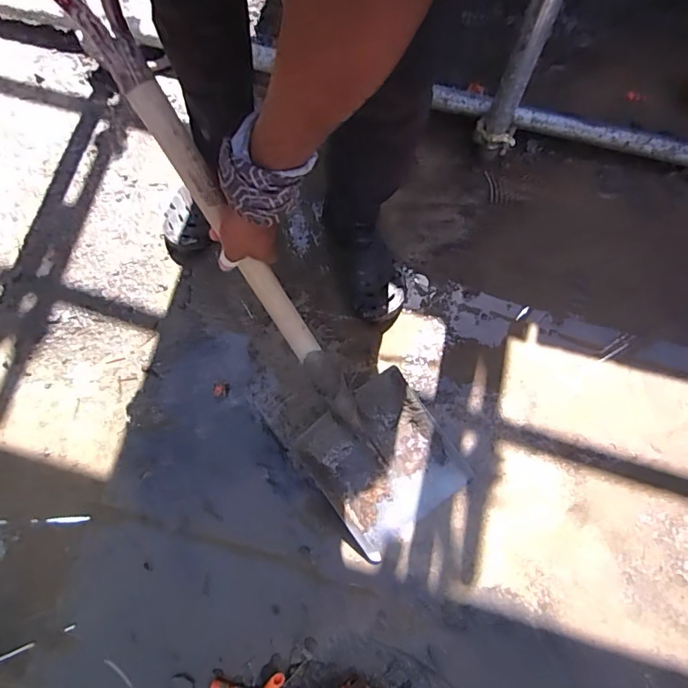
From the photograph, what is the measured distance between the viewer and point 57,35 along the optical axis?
125.9 centimetres

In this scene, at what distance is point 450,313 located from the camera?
3.258 ft

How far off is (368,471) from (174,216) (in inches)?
26.22

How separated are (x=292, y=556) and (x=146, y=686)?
0.313 m

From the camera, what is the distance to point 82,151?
1.158 meters

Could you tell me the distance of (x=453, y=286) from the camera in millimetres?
1007

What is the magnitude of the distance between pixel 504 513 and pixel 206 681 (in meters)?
0.596

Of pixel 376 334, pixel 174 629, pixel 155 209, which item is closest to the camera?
pixel 174 629

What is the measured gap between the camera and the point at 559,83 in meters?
1.230

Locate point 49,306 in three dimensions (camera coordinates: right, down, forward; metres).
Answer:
(-0.621, -0.076, 1.017)

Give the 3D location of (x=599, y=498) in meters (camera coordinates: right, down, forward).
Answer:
(0.474, 0.287, 0.866)

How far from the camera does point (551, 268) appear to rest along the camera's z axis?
1.031 meters

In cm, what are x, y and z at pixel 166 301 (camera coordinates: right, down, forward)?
(-37.6, -8.6, 102.3)

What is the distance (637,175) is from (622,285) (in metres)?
0.265

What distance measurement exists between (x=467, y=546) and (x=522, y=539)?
0.332 feet

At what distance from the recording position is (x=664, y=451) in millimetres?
899

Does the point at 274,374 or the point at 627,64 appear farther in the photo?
the point at 627,64

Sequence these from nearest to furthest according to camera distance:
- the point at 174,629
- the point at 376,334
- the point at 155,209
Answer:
the point at 174,629
the point at 376,334
the point at 155,209

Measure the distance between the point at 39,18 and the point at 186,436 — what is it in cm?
112.2

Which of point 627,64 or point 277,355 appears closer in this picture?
point 277,355

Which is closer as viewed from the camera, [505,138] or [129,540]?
[129,540]

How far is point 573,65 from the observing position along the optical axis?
121.7 cm

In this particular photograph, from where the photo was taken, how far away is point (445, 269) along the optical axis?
1023 mm
